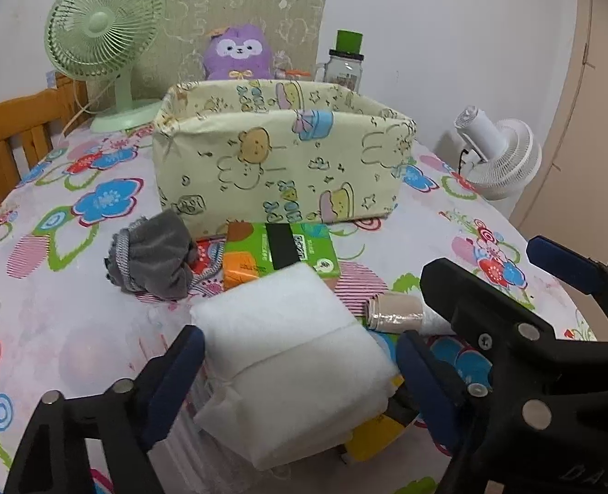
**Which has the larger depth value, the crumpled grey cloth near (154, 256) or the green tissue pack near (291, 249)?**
The green tissue pack.

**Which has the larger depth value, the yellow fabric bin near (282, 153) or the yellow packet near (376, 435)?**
The yellow fabric bin.

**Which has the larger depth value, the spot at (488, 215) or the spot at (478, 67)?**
The spot at (478, 67).

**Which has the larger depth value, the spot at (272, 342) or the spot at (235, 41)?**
The spot at (235, 41).

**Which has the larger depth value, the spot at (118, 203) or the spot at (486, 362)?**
The spot at (118, 203).

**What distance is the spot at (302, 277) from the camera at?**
Around 14.1 cm.

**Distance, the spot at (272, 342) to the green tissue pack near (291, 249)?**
Around 8.3 cm.

